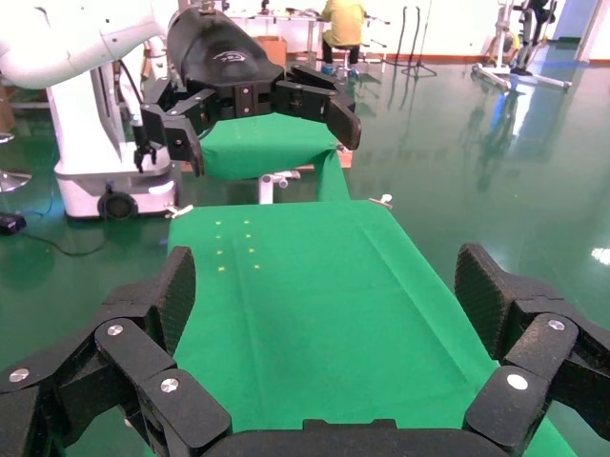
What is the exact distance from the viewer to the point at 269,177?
65.02 inches

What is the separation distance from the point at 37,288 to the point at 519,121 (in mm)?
3548

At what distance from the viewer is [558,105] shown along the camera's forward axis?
150.80 inches

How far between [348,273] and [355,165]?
6.395ft

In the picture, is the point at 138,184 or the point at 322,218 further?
the point at 138,184

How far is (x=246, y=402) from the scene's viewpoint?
2.017ft

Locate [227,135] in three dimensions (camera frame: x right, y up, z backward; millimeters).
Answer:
(-274, 327, -1465)

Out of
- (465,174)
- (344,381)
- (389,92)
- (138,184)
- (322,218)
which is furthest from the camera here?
(389,92)

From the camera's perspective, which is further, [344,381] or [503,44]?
[503,44]

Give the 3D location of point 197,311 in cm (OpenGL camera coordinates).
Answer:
(-20.1, -15.6, -77.5)

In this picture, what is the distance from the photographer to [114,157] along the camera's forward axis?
5.936 ft

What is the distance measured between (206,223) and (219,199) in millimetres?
1177

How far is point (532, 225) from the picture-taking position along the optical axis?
215.9 centimetres

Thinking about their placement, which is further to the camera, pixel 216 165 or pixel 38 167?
pixel 38 167

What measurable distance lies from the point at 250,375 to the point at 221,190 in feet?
5.557

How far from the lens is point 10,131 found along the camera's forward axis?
2.769 meters

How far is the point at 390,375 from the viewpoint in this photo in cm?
65.7

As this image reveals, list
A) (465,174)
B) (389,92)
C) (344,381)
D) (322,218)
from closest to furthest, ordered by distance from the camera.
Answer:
(344,381)
(322,218)
(465,174)
(389,92)

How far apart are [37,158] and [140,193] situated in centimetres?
111.7

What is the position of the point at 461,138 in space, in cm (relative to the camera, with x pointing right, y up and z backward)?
(117.2, 67.3, -312.0)

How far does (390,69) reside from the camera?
15.842 feet

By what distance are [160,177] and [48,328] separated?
0.839m

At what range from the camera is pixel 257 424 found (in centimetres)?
58.5
